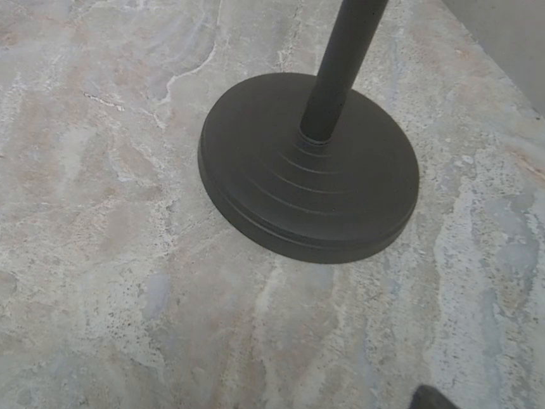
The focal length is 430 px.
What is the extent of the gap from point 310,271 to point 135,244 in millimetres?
83

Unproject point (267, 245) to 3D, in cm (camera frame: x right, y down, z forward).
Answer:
(-0.5, 1.7, 20.9)

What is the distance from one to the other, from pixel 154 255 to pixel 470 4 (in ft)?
1.203

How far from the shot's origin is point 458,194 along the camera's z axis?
26.2 centimetres

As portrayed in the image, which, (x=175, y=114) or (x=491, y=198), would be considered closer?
(x=175, y=114)

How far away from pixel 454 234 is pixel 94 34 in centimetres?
24.9

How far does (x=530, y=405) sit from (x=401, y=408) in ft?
0.175

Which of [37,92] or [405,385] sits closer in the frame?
[405,385]

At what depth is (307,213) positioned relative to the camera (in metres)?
0.210

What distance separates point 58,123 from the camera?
223mm

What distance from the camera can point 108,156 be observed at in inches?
8.56

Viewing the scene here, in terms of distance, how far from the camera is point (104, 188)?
207 millimetres

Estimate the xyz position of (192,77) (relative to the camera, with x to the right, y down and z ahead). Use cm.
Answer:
(-5.3, -7.7, 26.6)

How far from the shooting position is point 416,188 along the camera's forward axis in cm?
23.5

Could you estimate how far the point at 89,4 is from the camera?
11.36 inches

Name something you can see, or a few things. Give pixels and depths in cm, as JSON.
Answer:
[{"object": "black round-based stand", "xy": [310, 179], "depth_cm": 22.1}]

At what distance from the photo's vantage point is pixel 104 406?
6.21 inches

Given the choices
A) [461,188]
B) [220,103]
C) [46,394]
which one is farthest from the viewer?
[461,188]
